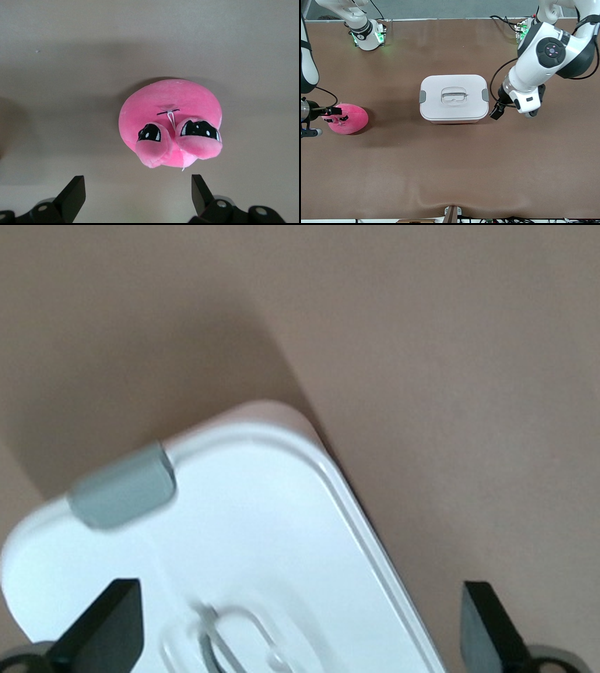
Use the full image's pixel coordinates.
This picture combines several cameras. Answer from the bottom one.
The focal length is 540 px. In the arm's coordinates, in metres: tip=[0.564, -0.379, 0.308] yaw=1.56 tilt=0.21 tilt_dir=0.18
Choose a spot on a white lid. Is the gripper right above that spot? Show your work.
White lid: at (234, 581)
Where the gripper would land: (307, 374)
Gap right in the image ≈ -0.050 m
Gap up in the image ≈ -0.099 m
Image right, in the arm's axes = (cos(yaw), sin(yaw)) = (cos(1.56), sin(1.56)) = (0.011, 1.000)
Image up, in the arm's axes = (-sin(yaw), cos(yaw)) = (-1.000, 0.011)
Move = gap right · image right + gap up · image up = -0.050 · (0.011, 1.000) + (-0.099) · (-1.000, 0.011) = (0.098, -0.051) m
Target = tip + move = (0.564, -0.379) + (0.098, -0.051) = (0.662, -0.430) m
Distance to move = √(0.098² + (-0.051)²) = 0.110 m
Lined up (within 0.02 m)? 0.110 ≥ 0.02, so no
